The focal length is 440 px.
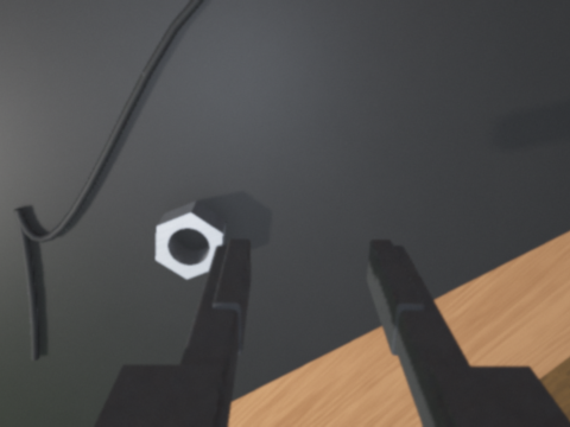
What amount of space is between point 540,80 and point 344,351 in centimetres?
18.0

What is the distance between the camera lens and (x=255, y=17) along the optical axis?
197mm

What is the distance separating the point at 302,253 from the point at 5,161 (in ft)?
0.514

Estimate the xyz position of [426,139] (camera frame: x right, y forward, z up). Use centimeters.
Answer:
(7.0, 22.0, 3.7)

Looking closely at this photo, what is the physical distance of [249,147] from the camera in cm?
22.0

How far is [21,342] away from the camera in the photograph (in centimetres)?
26.1

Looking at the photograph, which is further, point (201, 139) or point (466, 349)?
point (466, 349)

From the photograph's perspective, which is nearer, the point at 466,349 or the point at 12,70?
the point at 12,70

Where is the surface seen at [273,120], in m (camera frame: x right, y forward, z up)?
(-0.005, 0.215, 0.045)

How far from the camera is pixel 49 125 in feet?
0.701

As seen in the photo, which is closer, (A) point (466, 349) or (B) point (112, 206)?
(B) point (112, 206)

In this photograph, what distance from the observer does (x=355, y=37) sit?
0.660 ft

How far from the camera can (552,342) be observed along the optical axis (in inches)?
10.62

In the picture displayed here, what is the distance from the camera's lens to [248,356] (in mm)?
268

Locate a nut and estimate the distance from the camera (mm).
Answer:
(182, 254), 232 mm

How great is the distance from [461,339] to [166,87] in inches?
8.63

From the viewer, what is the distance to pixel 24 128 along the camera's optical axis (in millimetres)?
214

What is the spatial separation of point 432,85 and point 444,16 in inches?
1.19
